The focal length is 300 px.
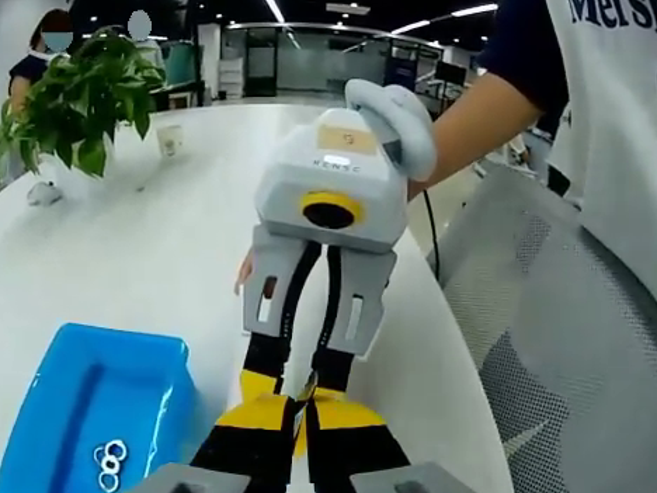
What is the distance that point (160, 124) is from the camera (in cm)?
104.5

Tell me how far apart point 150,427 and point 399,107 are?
261 millimetres

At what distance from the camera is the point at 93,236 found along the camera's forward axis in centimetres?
34.8

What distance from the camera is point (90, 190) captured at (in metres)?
0.473

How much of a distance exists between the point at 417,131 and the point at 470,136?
168 mm

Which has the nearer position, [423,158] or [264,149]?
[423,158]

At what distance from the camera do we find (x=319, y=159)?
0.386 feet

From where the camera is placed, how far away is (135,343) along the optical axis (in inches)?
6.84

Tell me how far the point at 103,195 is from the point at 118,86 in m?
0.228

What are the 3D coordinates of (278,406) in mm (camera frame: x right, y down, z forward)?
(-17, 59, 96)

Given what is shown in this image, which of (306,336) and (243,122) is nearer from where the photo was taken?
(306,336)

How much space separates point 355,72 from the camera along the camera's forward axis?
5330 millimetres

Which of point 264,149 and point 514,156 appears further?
point 514,156

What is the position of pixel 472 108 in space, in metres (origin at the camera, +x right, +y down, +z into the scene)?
(0.146, -0.137, 0.247)

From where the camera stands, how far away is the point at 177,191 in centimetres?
48.9

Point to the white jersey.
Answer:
(643, 108)

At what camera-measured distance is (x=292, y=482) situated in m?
0.150

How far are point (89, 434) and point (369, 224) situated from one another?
0.253 meters
